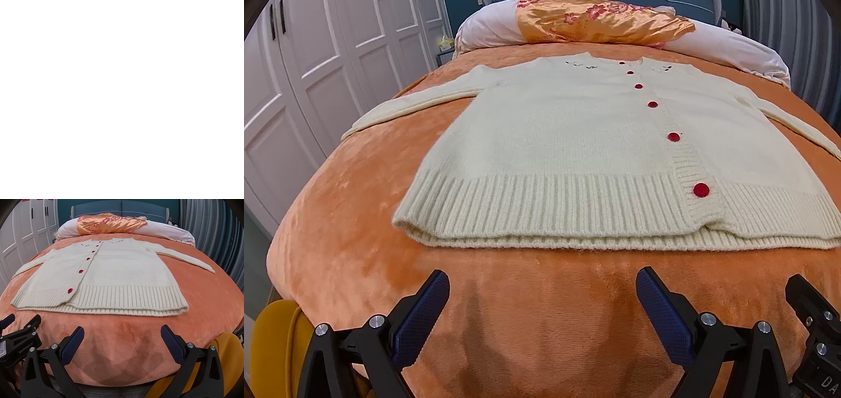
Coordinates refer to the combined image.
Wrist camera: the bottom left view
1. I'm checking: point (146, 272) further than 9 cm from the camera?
Yep.
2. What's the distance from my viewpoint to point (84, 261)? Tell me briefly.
About 26.2 cm.
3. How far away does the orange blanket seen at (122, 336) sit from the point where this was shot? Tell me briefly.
12.8 cm, roughly.
